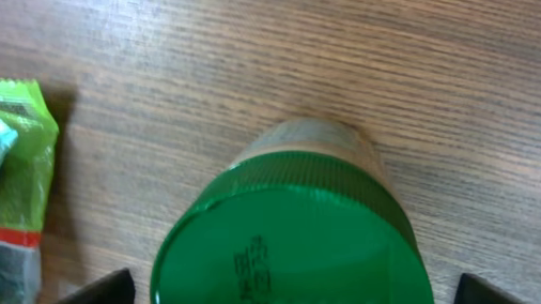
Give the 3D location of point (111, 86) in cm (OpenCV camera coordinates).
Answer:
(-7.2, -3.0, 16.2)

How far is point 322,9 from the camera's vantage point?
0.14 meters

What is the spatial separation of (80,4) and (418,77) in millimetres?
146

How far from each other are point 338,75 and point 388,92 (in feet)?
0.07

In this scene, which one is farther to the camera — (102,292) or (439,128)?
(439,128)

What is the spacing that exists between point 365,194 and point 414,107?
0.277ft

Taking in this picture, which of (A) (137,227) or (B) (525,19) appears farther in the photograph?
(A) (137,227)

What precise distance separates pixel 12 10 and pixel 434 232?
0.700 feet

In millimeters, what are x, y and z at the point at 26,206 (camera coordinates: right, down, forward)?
(-120, 27, 177)

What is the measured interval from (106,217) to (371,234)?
0.16 metres

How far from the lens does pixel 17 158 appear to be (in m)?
0.17

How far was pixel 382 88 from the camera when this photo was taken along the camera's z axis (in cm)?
14.0

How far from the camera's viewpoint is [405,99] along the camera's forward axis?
14.0cm

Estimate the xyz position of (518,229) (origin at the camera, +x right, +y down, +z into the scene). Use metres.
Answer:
(0.109, 0.034, 0.144)

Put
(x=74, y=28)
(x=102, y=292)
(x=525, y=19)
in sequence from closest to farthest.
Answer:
(x=102, y=292)
(x=525, y=19)
(x=74, y=28)

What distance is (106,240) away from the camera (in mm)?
186

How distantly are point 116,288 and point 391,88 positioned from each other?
0.12 meters

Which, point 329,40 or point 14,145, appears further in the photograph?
point 14,145

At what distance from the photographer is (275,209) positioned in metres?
0.07

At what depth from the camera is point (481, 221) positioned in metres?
0.15

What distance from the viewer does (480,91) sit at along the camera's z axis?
5.26 inches

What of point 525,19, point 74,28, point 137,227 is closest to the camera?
point 525,19

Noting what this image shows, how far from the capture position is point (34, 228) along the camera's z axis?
0.18 m
